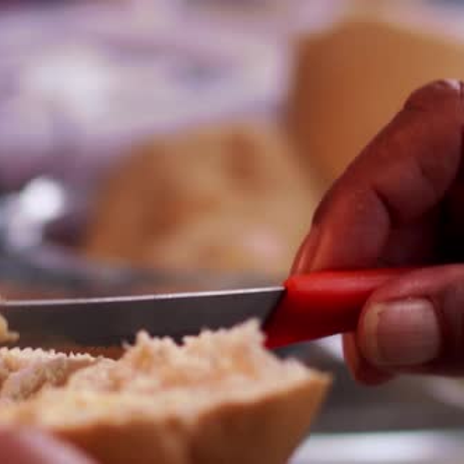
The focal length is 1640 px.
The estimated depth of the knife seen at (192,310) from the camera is 34 cm.
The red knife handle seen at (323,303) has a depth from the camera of 36 cm.
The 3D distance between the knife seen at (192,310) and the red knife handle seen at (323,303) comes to 3 cm.
